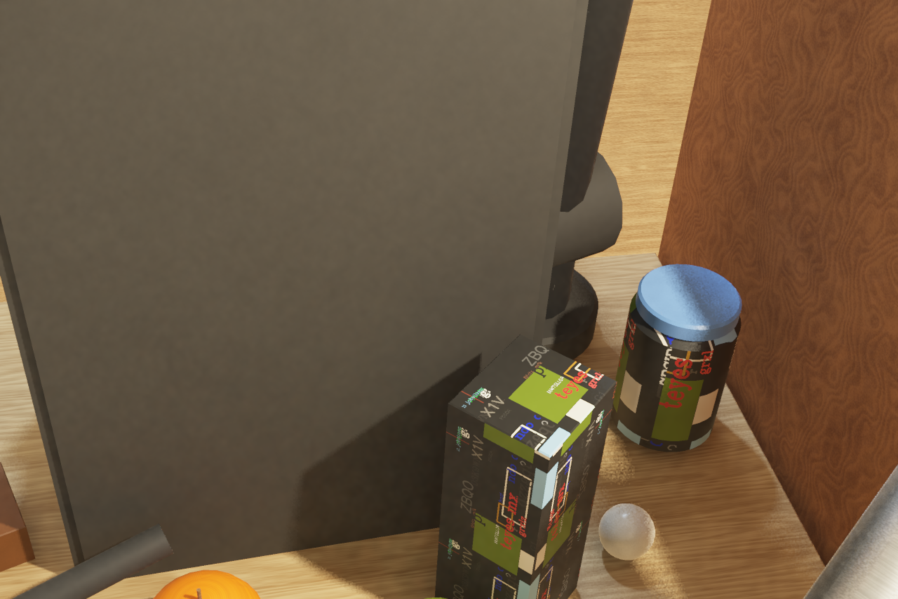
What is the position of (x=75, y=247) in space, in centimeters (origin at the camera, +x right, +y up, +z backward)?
(-20.0, 2.8, -60.4)

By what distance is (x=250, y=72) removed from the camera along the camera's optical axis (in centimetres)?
56.5

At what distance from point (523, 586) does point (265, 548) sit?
0.203 metres

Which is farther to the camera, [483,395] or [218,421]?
[218,421]

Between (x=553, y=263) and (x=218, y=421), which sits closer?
(x=218, y=421)

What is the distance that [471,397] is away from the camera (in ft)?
2.136

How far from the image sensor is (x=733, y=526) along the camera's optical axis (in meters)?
0.845

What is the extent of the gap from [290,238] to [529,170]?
14.1 centimetres

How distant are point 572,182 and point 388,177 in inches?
11.04

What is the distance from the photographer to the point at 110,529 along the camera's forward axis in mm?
747

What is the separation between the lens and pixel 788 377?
87.2 cm

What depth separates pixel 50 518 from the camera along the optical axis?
0.819 metres

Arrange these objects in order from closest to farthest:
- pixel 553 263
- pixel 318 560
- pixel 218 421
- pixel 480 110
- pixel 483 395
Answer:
pixel 480 110
pixel 483 395
pixel 218 421
pixel 318 560
pixel 553 263

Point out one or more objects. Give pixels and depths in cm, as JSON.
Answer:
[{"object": "box", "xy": [521, 475], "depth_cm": 64.1}, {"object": "ball", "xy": [626, 532], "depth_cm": 79.1}]

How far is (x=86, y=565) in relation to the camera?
0.708m

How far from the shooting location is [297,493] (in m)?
0.769

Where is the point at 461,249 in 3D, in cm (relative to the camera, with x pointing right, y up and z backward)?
(0.8, 3.0, -67.0)

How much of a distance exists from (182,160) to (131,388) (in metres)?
0.161
